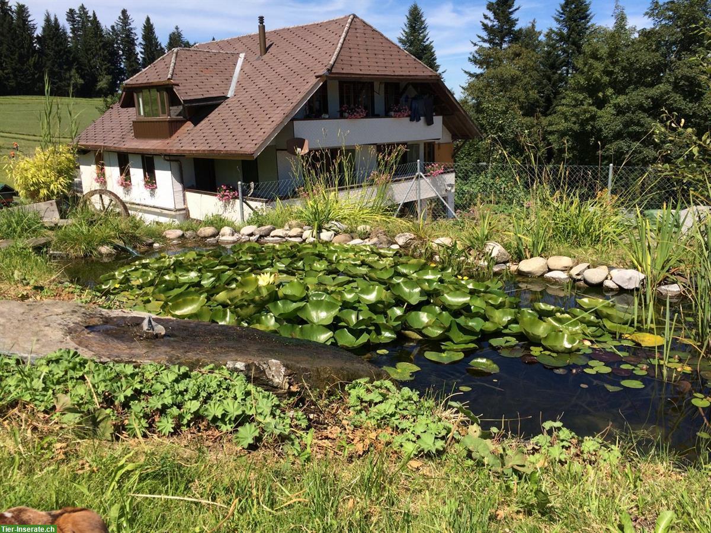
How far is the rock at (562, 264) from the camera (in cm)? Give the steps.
Endpoints: (546, 263), (574, 263)
True size ≈ 40.9 cm
Size in pixels = 574 - 546 = 28 px
Focal length ≈ 560 px
Distance from the camera = focal length · true size / size in pixels = 560 · 40.9 / 28 = 818.0 cm
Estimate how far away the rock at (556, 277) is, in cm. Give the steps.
Endpoints: (543, 275), (570, 279)
True size ≈ 39.8 cm
Size in pixels = √((570 - 543)² + (279 - 275)²) = 27 px
Distance from the camera = focal length · true size / size in pixels = 560 · 39.8 / 27 = 825.5 cm
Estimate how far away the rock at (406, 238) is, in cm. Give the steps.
Endpoints: (396, 243), (415, 235)
True size ≈ 37.4 cm
Size in pixels = √((415 - 396)² + (243 - 235)²) = 21 px
Distance from the camera = focal length · true size / size in pixels = 560 · 37.4 / 21 = 997.3 cm
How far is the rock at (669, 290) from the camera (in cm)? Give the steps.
Endpoints: (657, 291), (682, 289)
True size ≈ 31.6 cm
Size in pixels = √((682 - 657)² + (291 - 289)²) = 25 px
Distance from the camera = focal length · true size / size in pixels = 560 · 31.6 / 25 = 707.8 cm
